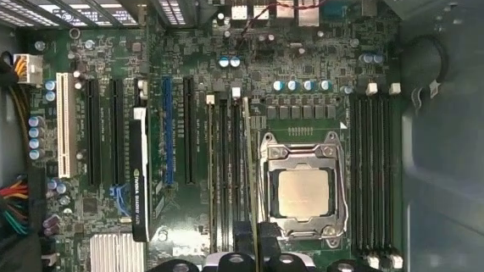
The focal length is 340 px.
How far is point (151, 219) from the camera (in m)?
0.220
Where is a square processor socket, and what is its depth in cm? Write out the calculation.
Position in the image: (303, 174)
Endpoints: (303, 144), (303, 238)
Size in pixels = 238 − 144 = 94 px
Physical size ≈ 8.2 cm
Distance from the camera = focal length × physical size ÷ size in pixels = 340 × 8.2 ÷ 94 = 29.7 cm
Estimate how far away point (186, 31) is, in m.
0.290
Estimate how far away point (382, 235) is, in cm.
29.5
